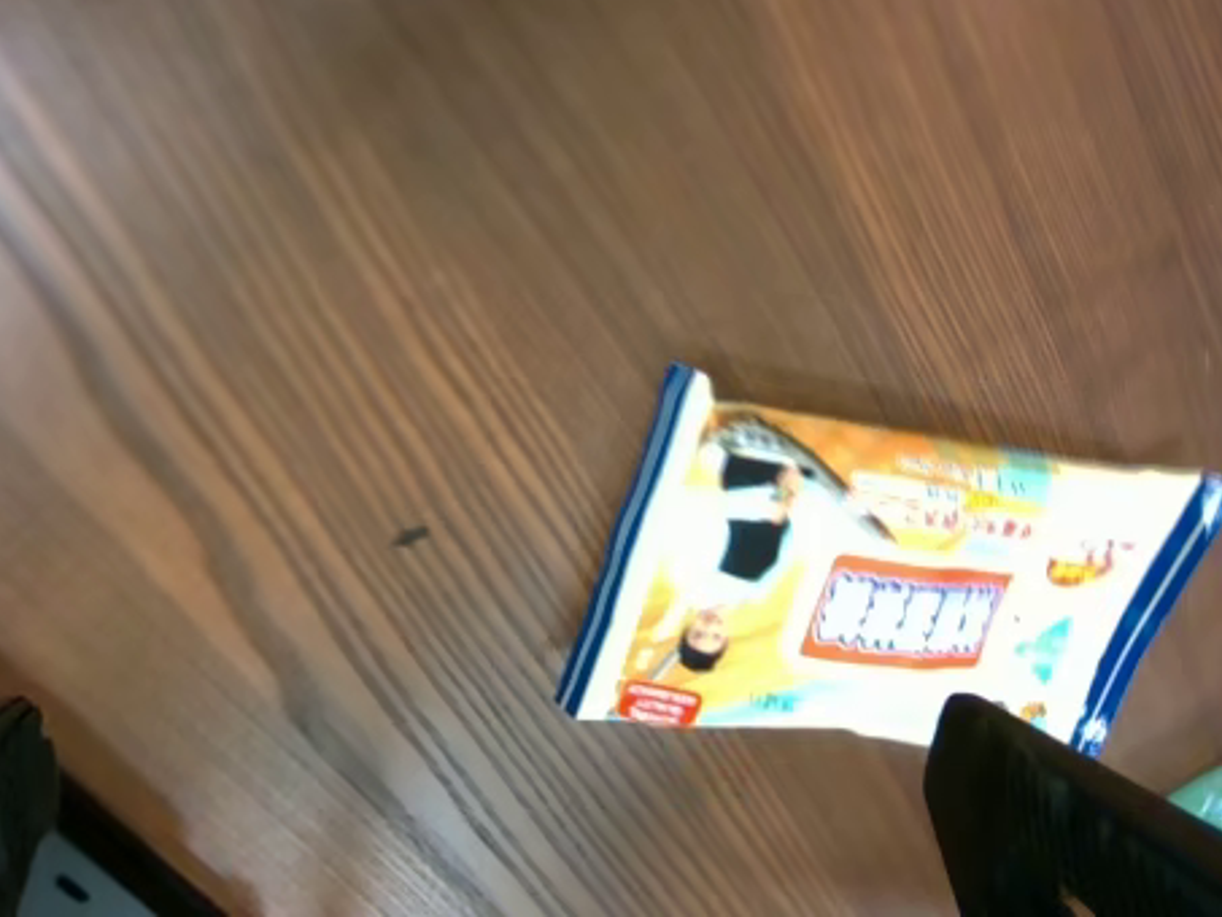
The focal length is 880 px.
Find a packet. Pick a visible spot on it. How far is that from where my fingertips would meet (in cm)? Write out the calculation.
Where the fingertips would meet: at (484, 743), depth ≈ 9.5 cm
Packet: at (859, 570), depth ≈ 30.2 cm
Forward = object depth - fingertip depth = 30.2 - 9.5 = 20.7 cm
Right of the fingertips ≈ 12.7 cm
Down from the fingertips ≈ 1.4 cm
Straight-line distance = √(forward² + right² + down²) = √(20.7² + 12.7² + 1.4²) = 24.3 cm
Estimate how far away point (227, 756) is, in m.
0.34
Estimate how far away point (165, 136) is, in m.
0.26
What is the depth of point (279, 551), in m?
0.31
